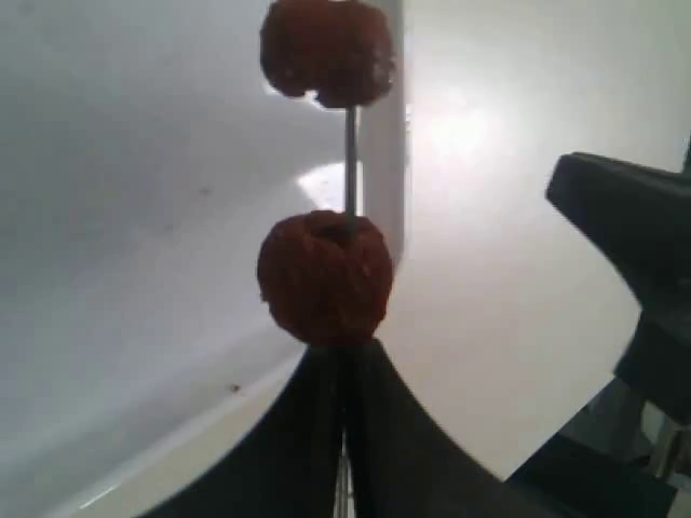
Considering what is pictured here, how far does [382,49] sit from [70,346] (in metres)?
0.110

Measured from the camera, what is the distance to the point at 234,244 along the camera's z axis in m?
0.169

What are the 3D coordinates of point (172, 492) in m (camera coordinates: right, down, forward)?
(-0.059, 0.089, 0.184)

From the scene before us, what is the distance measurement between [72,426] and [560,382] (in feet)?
1.459

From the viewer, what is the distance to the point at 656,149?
484 mm

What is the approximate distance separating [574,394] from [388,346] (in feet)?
1.209

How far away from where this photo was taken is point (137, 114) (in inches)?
5.30

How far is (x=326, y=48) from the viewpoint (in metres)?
0.092

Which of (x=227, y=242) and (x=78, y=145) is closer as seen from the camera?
(x=78, y=145)

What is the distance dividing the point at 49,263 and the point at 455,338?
0.228m

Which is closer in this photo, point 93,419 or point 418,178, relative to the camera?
point 93,419

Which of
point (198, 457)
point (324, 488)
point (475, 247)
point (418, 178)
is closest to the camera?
point (324, 488)

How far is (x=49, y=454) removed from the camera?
0.472 feet

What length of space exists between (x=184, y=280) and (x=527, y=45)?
0.206 metres

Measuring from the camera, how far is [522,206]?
1.042 ft

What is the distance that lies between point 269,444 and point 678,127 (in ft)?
1.848

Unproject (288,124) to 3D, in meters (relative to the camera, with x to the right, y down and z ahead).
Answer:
(-0.017, -0.035, 0.170)

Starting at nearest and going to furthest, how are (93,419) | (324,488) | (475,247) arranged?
(324,488) < (93,419) < (475,247)

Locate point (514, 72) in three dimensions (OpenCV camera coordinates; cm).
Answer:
(8.5, -8.0, 26.5)

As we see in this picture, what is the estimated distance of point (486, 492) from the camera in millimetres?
64

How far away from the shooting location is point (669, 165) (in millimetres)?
531

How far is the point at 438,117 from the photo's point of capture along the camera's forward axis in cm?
23.0

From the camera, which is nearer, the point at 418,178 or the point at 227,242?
the point at 227,242
